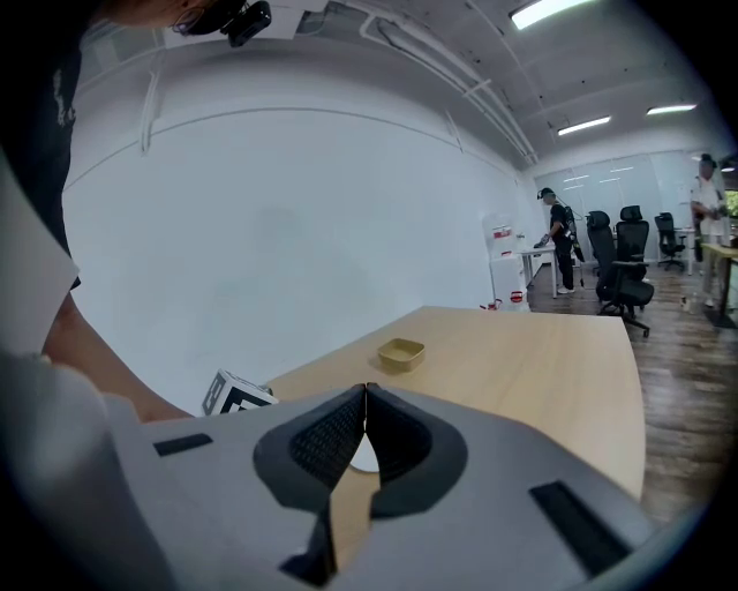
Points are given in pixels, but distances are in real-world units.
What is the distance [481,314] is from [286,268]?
0.894 metres

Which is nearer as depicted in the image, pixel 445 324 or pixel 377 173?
pixel 445 324

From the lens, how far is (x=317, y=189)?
2.413 feet

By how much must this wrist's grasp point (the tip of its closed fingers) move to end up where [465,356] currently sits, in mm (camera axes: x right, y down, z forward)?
(310, 134, 379)

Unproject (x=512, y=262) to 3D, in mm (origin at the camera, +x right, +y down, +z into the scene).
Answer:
(1384, -322, 1372)

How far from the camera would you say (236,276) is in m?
0.589

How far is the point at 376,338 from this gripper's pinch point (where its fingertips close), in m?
0.719

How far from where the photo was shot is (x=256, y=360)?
627 millimetres

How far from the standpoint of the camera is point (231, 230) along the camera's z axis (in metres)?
0.566

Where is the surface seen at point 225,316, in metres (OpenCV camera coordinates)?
(-0.561, 0.081, 0.568)

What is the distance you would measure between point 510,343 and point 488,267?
1.429m

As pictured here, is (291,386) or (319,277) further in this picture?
(319,277)

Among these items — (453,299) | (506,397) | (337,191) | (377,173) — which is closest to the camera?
(506,397)

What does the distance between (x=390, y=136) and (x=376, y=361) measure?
1379 mm

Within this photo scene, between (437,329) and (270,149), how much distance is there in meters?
1.136

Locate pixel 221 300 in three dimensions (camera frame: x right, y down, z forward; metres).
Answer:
(-0.571, 0.018, 0.561)

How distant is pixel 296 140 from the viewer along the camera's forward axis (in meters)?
0.662

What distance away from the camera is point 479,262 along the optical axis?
146.1 centimetres

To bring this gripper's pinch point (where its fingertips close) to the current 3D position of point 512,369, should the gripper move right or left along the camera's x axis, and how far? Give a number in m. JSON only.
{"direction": "right", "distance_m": 0.380}

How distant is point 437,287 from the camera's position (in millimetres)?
1152

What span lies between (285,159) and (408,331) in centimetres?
100.0

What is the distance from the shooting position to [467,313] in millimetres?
782

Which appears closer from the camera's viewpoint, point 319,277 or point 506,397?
point 506,397

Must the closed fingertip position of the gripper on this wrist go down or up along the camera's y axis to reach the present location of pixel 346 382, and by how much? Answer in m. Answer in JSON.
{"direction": "down", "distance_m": 0.230}

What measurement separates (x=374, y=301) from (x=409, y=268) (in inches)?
12.51

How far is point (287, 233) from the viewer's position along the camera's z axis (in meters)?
0.682

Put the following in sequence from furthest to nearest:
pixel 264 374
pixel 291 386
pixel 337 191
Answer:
pixel 337 191, pixel 264 374, pixel 291 386
